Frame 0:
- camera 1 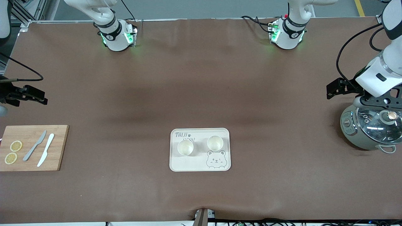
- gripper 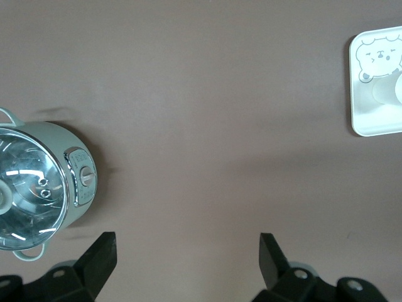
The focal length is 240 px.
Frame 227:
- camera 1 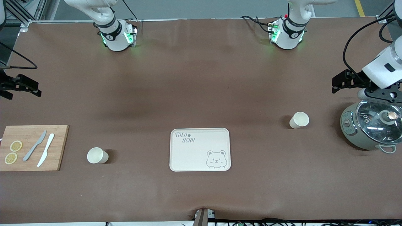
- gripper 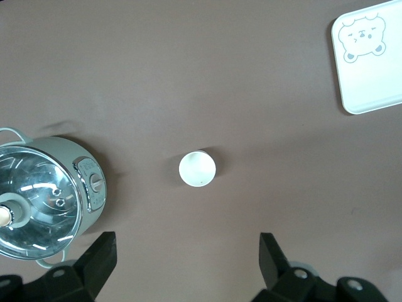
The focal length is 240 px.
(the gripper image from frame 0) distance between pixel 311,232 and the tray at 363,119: 28.9 centimeters.
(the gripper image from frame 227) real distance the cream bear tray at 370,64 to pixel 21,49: 80.4 centimeters.
